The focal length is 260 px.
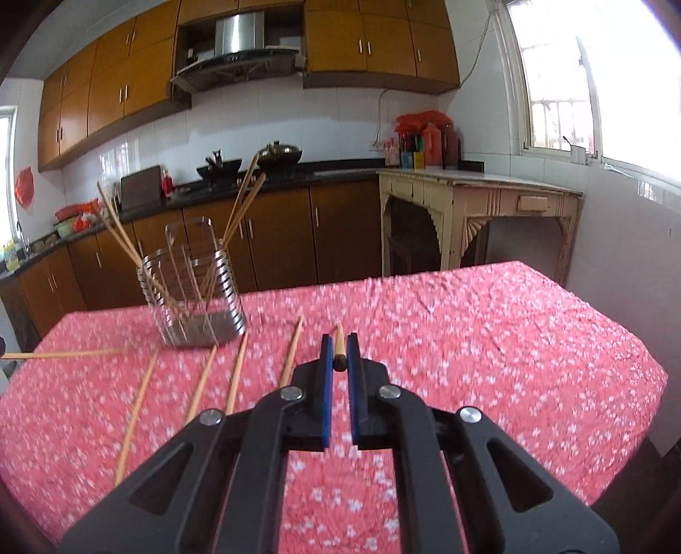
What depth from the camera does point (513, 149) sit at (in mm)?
1184

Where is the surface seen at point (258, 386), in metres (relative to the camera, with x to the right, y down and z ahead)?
(-0.094, 0.125, 0.274)

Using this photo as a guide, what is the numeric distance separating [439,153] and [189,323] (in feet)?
5.948

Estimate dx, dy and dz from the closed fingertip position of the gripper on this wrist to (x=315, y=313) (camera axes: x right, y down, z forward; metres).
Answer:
(-0.040, 0.020, 0.282)

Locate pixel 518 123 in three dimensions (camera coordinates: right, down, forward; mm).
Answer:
(1088, -942, 1106)

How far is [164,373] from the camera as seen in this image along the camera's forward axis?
28.2 cm

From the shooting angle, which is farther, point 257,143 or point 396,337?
point 257,143

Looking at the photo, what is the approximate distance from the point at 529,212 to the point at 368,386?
99.9cm

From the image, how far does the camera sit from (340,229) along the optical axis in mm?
1512

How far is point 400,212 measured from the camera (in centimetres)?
143.7

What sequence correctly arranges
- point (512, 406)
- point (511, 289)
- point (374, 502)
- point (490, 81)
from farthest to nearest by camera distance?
1. point (490, 81)
2. point (511, 289)
3. point (512, 406)
4. point (374, 502)

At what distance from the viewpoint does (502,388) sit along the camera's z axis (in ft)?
0.780

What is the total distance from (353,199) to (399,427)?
1472mm

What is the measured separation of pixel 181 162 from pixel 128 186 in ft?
1.691

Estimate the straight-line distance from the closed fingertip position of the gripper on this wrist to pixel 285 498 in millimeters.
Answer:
151

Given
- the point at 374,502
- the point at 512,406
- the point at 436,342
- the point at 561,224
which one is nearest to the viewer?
the point at 374,502

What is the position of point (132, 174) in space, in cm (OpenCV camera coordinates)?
(-167.1, -83.5, 149.3)

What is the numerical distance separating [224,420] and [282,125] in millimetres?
2035

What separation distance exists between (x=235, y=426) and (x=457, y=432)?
0.068 metres

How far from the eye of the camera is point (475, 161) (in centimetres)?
153.7

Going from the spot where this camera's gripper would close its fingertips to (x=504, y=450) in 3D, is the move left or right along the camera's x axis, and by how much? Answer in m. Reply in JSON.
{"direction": "right", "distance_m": 0.044}

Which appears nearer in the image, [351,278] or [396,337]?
[396,337]

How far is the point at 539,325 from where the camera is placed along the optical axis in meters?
0.328

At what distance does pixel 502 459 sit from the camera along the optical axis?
4.9 centimetres

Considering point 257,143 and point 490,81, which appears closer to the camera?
point 490,81

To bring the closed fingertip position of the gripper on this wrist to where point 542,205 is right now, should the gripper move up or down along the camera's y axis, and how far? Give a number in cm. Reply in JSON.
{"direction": "up", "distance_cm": 31.2}

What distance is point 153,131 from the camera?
1.447 m
